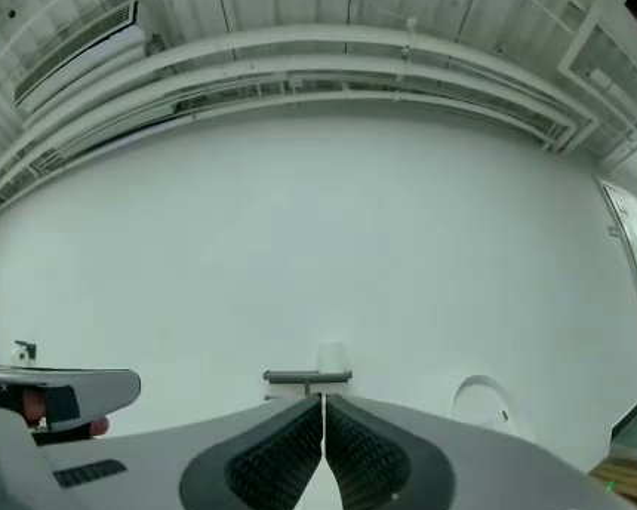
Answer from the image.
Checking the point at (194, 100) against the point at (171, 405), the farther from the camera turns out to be the point at (194, 100).
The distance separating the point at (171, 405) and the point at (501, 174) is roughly eighty-five inches.
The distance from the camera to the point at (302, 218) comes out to thirty-nine inches.
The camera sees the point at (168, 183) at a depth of forty-four inches.
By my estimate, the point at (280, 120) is fifty-two inches from the camera.
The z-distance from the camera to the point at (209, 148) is forty-eight inches.
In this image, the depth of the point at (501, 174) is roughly forty-six inches.
